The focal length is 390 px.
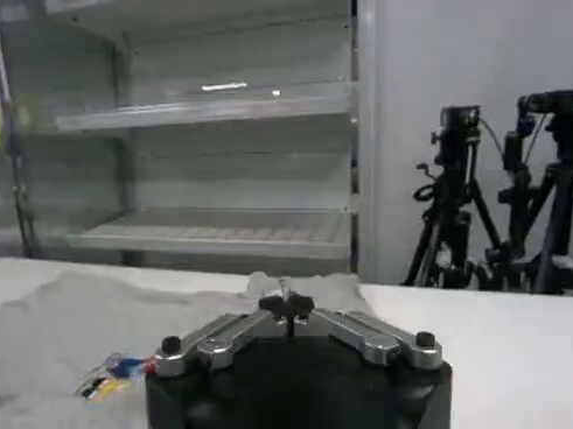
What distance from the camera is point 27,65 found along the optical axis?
1092 mm

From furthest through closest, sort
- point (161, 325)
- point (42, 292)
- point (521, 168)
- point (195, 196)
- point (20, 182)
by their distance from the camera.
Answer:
point (195, 196)
point (20, 182)
point (521, 168)
point (42, 292)
point (161, 325)

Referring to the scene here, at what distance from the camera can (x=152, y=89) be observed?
57.50 inches

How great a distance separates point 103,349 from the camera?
44.2 centimetres

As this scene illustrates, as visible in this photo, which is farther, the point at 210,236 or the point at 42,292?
the point at 210,236

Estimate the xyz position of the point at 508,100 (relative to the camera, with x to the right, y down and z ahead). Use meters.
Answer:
(0.750, -0.385, 1.325)

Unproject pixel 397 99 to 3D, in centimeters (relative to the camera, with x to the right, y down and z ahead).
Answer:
(39.3, -40.7, 138.8)

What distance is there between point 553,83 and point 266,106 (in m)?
1.00

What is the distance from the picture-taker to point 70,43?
48.74 inches

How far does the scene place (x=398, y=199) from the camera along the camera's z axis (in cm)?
141.9

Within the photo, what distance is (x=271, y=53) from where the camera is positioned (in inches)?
52.10

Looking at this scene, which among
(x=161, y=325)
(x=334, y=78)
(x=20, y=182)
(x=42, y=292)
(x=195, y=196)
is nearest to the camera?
(x=161, y=325)

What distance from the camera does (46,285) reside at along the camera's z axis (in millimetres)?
622

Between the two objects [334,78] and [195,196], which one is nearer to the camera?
[334,78]

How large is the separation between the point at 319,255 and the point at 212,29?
0.91 metres

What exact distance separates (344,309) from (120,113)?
2.921 feet

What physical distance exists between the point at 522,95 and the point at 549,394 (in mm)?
1248

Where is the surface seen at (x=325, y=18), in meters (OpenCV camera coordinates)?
(0.123, -0.633, 1.256)

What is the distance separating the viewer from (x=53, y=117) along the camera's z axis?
1183 millimetres

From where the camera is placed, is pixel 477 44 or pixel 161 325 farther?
pixel 477 44

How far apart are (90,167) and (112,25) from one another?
494 millimetres

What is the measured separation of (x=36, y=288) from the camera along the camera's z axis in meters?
0.60

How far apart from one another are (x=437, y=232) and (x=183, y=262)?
0.96m
